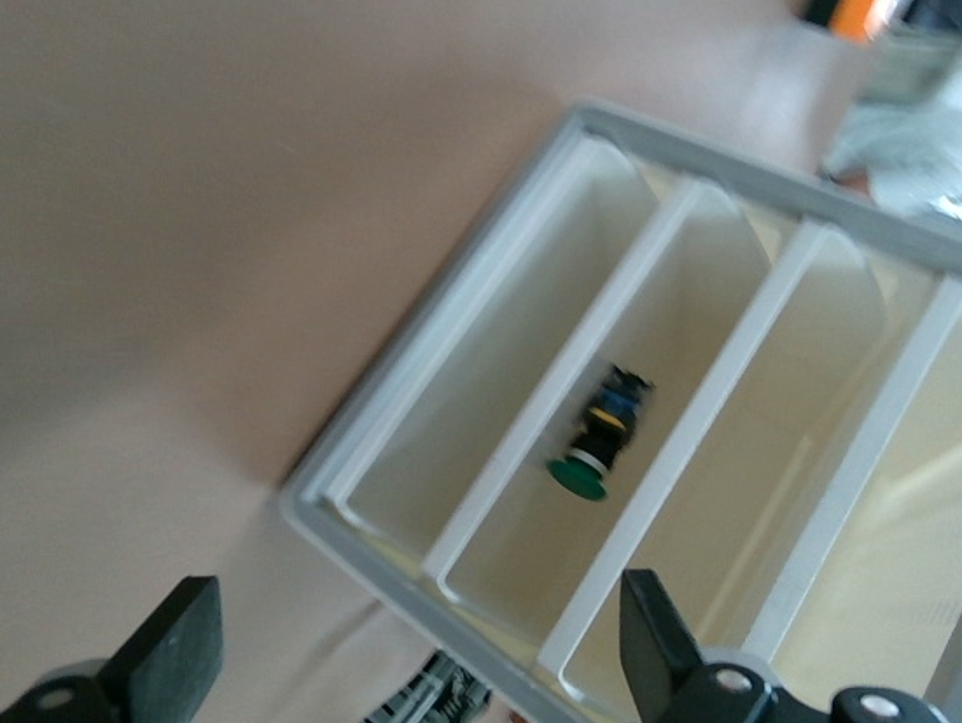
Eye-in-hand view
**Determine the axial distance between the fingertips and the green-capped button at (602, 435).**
10.2 in

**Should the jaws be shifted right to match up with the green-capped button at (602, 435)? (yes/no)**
yes

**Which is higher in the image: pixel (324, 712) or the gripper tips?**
the gripper tips

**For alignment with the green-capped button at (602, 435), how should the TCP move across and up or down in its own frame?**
right: 3.7 in, down: 1.0 in

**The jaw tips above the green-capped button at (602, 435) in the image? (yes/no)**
no

